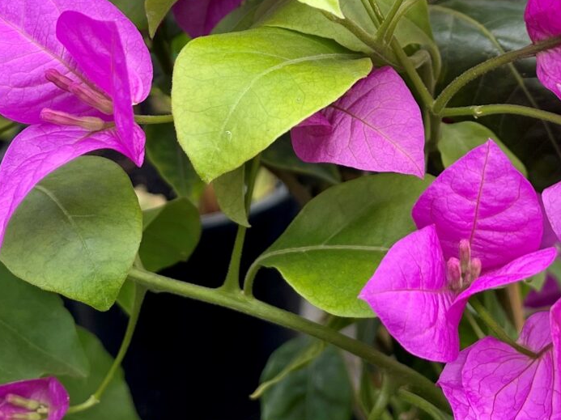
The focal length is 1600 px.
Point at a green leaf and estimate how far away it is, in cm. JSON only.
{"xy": [252, 91], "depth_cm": 38.3}
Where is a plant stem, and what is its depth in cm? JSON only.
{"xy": [293, 324], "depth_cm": 43.9}
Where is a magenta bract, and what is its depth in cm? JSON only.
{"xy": [3, 414], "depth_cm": 47.1}
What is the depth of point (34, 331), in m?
0.465
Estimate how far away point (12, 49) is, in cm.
41.6
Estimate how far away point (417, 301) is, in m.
0.397
